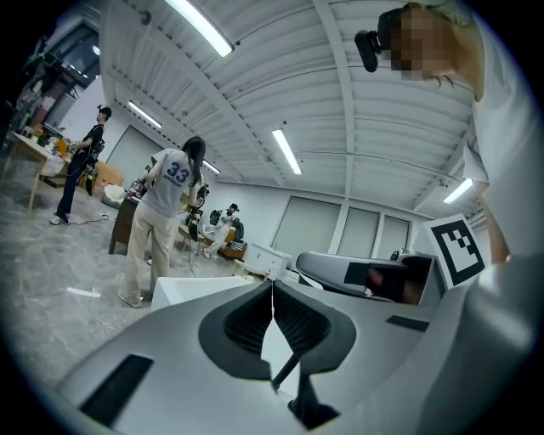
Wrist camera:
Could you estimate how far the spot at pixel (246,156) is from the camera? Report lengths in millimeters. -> It's roughly 3545 mm from the lens.
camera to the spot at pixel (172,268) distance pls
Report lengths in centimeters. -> I'd say 163.0 cm.
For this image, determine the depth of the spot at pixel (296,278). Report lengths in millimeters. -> 3193 mm or so.
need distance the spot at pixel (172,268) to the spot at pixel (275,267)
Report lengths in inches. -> Estimated: 84.3 in.
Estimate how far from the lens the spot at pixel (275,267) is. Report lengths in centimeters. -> It's about 296.2 cm away.
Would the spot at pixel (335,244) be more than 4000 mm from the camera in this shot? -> No.
